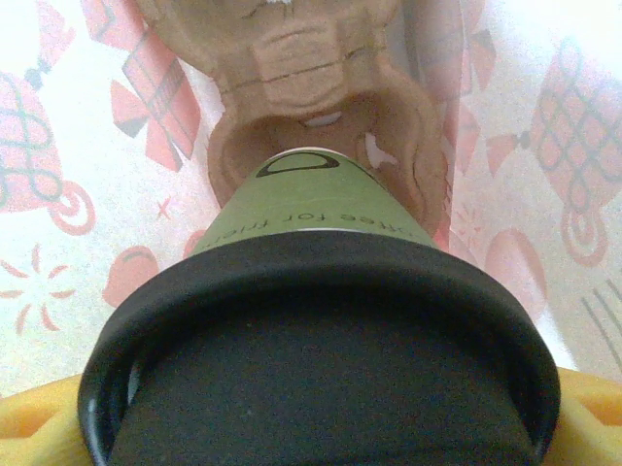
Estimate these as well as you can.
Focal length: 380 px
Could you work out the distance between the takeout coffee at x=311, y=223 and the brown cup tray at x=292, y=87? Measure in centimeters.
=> 8.6 cm
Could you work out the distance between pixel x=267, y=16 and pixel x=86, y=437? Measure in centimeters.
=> 12.8 cm
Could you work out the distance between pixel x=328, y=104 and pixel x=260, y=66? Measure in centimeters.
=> 2.7 cm
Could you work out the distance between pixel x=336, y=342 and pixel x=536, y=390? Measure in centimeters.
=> 4.1 cm
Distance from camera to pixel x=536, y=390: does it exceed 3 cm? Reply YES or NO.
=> YES
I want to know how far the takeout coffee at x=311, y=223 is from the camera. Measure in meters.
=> 0.068 m
